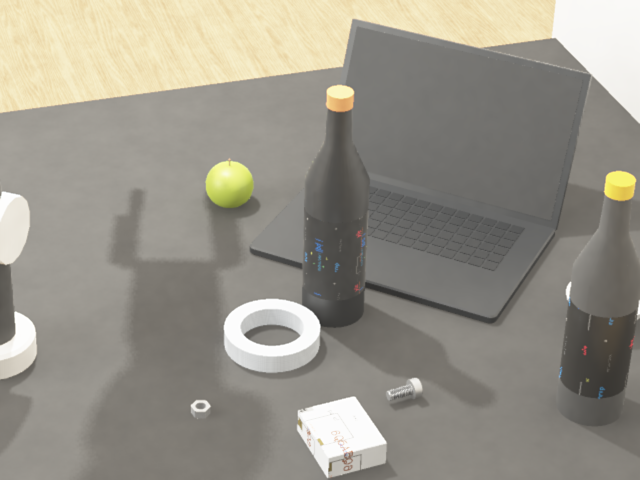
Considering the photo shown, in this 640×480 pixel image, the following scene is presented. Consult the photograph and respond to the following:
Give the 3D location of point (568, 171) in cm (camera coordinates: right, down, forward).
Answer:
(32.2, -8.9, 223.7)

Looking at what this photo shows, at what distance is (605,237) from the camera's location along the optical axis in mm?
1828

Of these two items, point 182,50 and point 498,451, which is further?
point 182,50

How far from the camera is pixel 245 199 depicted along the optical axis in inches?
89.81

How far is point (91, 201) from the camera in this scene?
7.562 feet

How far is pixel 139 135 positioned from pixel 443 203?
0.459m

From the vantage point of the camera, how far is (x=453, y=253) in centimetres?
219.8

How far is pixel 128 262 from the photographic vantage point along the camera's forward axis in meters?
2.186

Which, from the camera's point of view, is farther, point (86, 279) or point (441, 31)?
point (441, 31)

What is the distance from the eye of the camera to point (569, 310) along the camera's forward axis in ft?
6.192

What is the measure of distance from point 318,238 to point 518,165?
0.371m

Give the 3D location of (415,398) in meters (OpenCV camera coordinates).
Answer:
(0.108, 0.180, 1.963)

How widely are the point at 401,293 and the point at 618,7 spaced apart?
659 millimetres

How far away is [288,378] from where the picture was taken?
78.56 inches

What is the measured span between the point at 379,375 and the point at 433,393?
0.069 metres

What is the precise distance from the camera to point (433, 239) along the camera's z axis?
2.226 m
